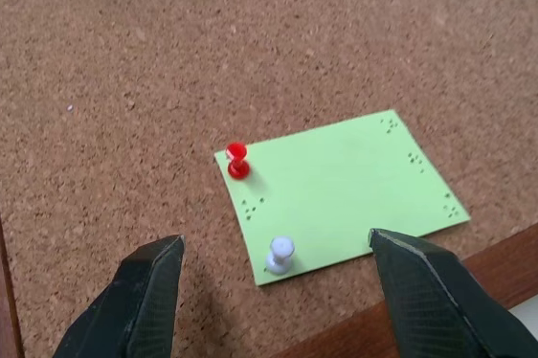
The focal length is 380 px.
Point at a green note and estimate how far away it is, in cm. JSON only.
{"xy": [325, 185], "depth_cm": 13.2}
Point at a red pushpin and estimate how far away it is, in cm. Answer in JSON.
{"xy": [235, 151], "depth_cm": 12.3}
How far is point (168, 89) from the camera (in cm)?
15.1
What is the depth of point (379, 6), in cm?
17.4
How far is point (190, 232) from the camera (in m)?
0.124
